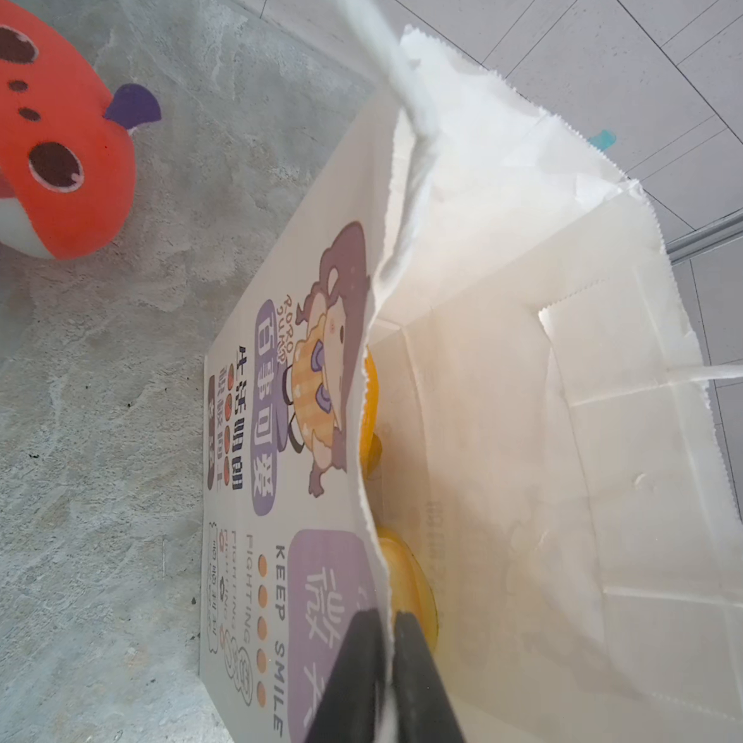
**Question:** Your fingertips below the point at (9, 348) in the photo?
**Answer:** Yes.

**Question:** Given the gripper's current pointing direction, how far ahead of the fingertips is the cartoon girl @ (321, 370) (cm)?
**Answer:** That'd be 5cm.

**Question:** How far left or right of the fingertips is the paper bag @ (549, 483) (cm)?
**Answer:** It comes to 9cm to the right.

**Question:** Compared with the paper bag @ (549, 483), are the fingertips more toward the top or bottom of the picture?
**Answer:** The fingertips are closer to the bottom edge than the paper bag @ (549, 483).

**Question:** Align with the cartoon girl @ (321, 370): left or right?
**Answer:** It's left for the cartoon girl @ (321, 370).

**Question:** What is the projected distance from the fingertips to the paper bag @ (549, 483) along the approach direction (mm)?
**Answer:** Around 117mm forward.

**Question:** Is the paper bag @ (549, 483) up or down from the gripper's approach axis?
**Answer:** Move the gripper down.

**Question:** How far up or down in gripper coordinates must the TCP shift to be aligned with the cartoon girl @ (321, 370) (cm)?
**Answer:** It's 3cm up in the gripper's frame.

